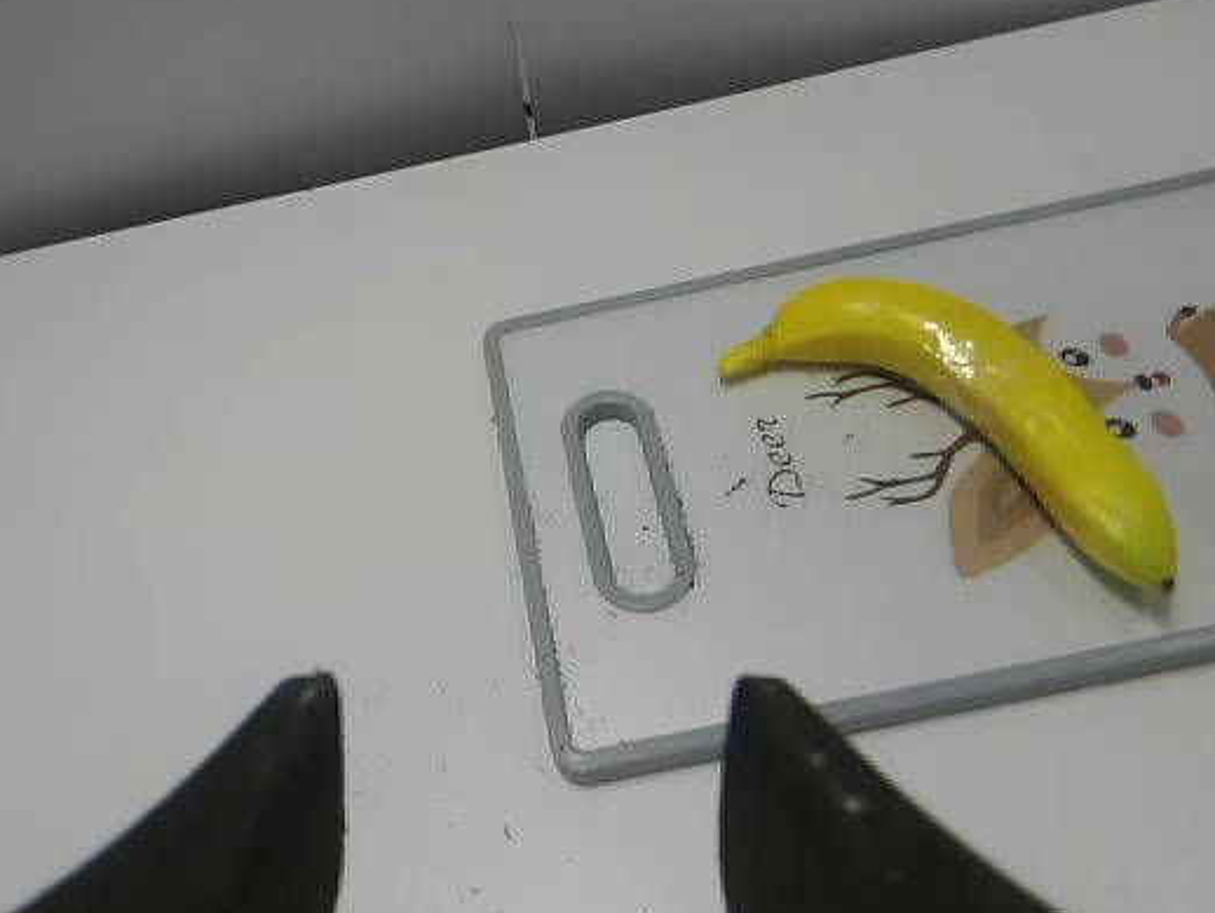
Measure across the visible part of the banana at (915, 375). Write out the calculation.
Actual size ≈ 16.0 cm
Opposite edges: (781, 309), (1162, 497)
Size in pixels = √((1162 - 781)² + (497 - 309)²) = 425 px
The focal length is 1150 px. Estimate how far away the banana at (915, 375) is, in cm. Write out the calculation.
Distance from the camera = focal length · actual size / size in pixels = 1150 · 16.0 / 425 = 43.3 cm
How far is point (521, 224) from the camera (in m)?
0.598
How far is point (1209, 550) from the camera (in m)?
0.408
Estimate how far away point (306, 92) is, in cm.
64.6
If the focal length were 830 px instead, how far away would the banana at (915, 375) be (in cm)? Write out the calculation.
Distance from the camera = focal length · actual size / size in pixels = 830 · 16.0 / 425 = 31.2 cm
